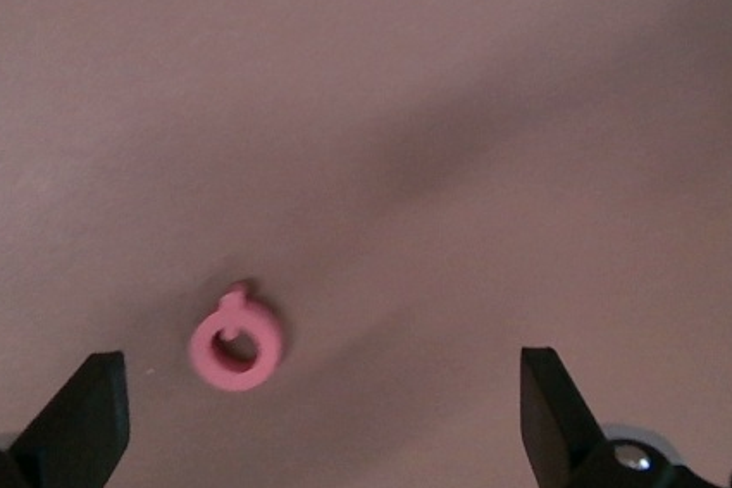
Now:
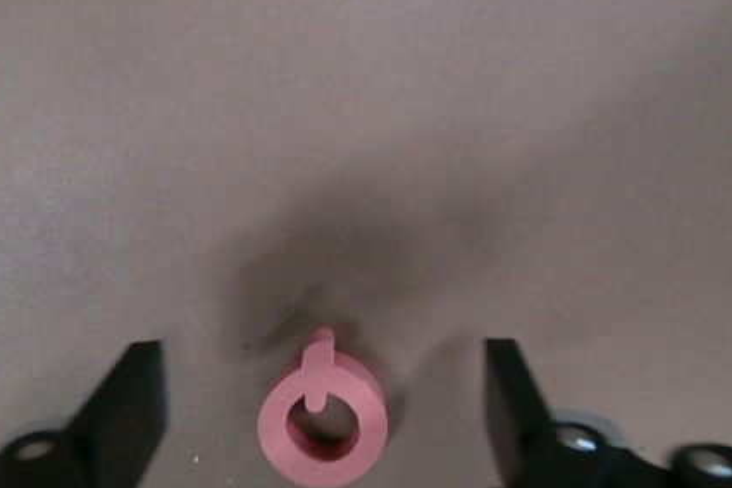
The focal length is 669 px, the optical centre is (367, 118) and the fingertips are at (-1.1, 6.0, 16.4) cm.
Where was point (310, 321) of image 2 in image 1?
[227, 278]
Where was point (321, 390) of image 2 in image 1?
[234, 325]
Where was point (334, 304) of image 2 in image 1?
[245, 266]
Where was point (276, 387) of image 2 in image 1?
[202, 323]
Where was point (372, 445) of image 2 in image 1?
[272, 361]
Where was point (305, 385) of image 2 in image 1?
[223, 321]
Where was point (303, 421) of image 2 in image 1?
[221, 345]
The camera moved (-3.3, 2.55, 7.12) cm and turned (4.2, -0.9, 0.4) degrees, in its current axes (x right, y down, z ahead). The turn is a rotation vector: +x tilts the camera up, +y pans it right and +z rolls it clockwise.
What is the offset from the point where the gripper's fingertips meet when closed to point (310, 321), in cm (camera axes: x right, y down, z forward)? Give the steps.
Same point in image 1: (227, 278)
Lens distortion: small
Corrected for the turn = (227, 278) rotated by (-4.2, 0.9, -0.4) degrees = (236, 331)
Disparity in x = 236 - 310 = -74 px
Pixels from centre = 236 - 367 = -131 px
Depth = (focal length * move right - pixels from centre * move ahead) / disparity = (669 * (-3.3) - (-131) * 7.12) / (-74) = (-2207.7 - (-932.72)) / (-74) = -1274.98 / (-74) = 17.2 cm
Right of the camera = (x - centre x) * depth / focal length = (310 - 367) * 17.2 / 669 = -1.5 cm
Down from the camera = (y - centre y) * depth / focal length = (321 - 118) * 17.2 / 669 = 5.2 cm
Offset = (right, down, depth) - fingertips = (-1.5, 5.2, 17.2) - (-1.1, 6.0, 16.4) = (-0.4, -0.8, 0.8) cm
Between the fingers? maybe
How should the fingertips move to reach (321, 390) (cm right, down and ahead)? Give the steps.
Same point in image 1: (234, 325)
Lens distortion: small
Corrected for the turn = (234, 325) rotated by (-4.2, 0.9, -0.4) degrees = (243, 380)
Disparity in x = 243 - 321 = -78 px
Pixels from centre = 243 - 367 = -124 px
Depth = (focal length * move right - pixels from centre * move ahead) / disparity = (669 * (-3.3) - (-124) * 7.12) / (-78) = (-2207.7 - (-882.88)) / (-78) = -1324.82 / (-78) = 17.0 cm
Right of the camera = (x - centre x) * depth / focal length = (321 - 367) * 17.0 / 669 = -1.2 cm
Down from the camera = (y - centre y) * depth / focal length = (390 - 118) * 17.0 / 669 = 6.9 cm
Offset = (right, down, depth) - fingertips = (-1.2, 6.9, 17.0) - (-1.1, 6.0, 16.4) = (-0.1, 0.9, 0.6) cm
Between the fingers? maybe
